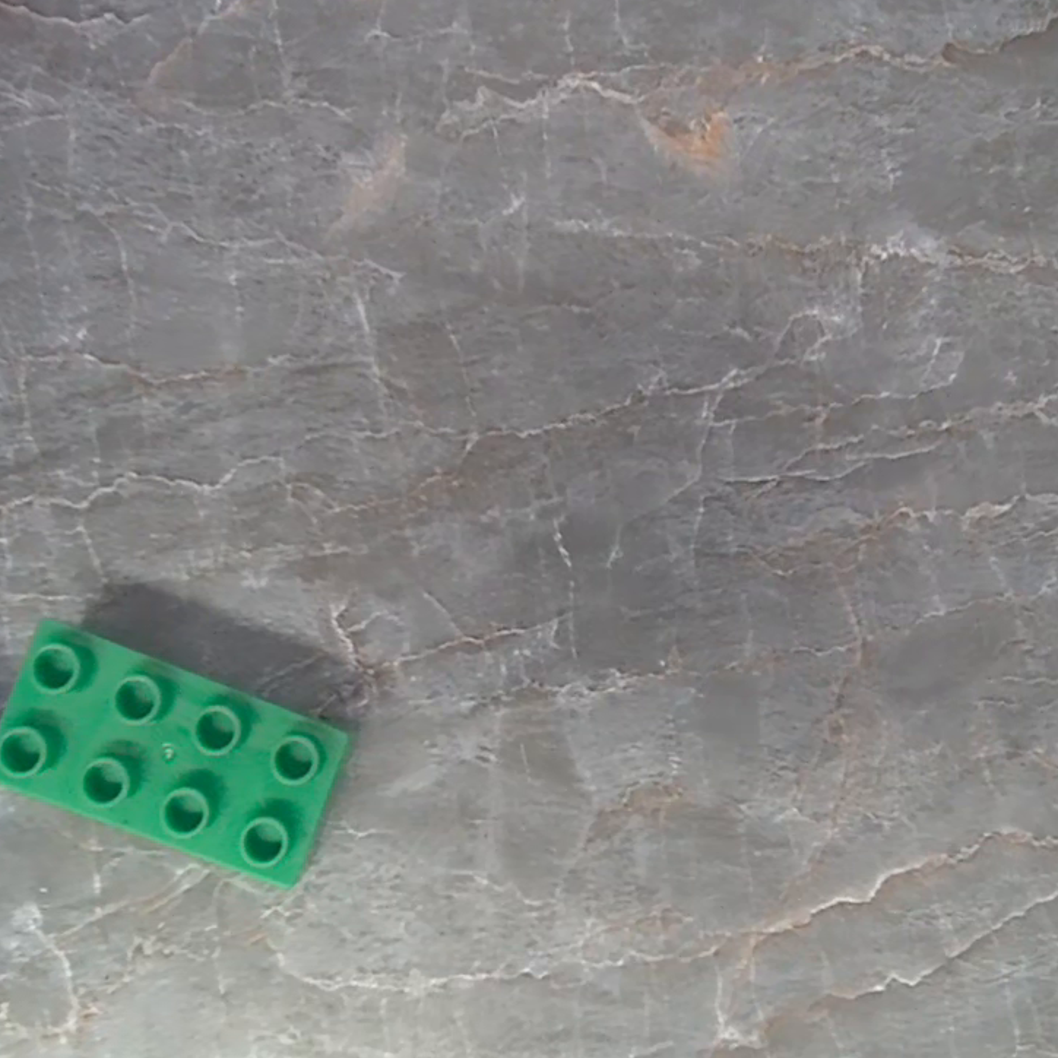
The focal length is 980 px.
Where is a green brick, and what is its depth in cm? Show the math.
Pixel: (142, 746)
Endpoints: (11, 696), (324, 816)
Size in the image = √((324 − 11)² + (816 − 696)²) = 335 px
True size ≈ 6.4 cm
Distance = focal length × true size / size in the image = 980 × 6.4 / 335 = 18.7 cm
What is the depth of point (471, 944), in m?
0.222
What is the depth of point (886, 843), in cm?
23.6
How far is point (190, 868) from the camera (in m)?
0.215
